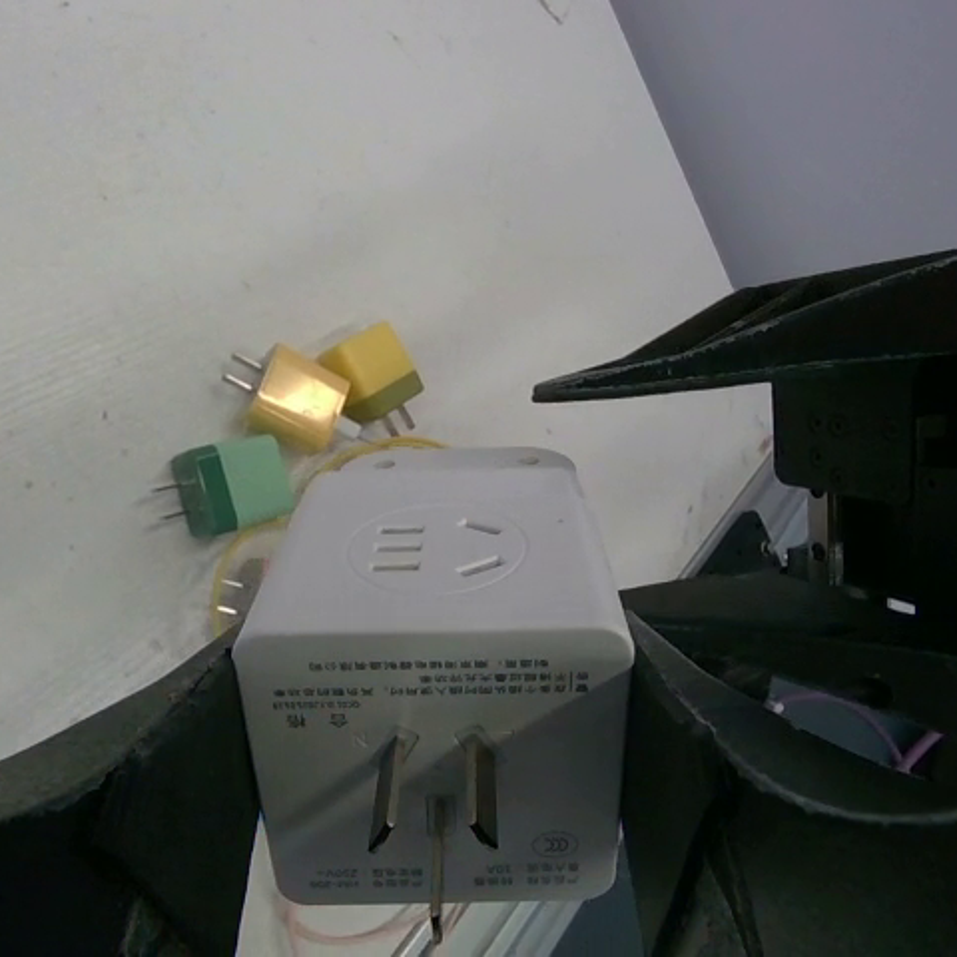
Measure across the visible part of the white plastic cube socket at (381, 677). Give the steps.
Physical size ≈ 5.7 cm
Endpoints: (240, 680), (629, 672)
Size in pixels = √((629 − 240)² + (680 − 672)²) = 389 px
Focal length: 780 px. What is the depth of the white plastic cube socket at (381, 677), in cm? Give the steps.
Distance from the camera = focal length × physical size ÷ size in pixels = 780 × 5.7 ÷ 389 = 11.4 cm
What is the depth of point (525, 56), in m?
0.575
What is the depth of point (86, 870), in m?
0.073
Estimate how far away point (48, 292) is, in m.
0.339
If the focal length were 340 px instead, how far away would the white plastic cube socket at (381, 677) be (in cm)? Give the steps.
Distance from the camera = focal length × physical size ÷ size in pixels = 340 × 5.7 ÷ 389 = 5.0 cm
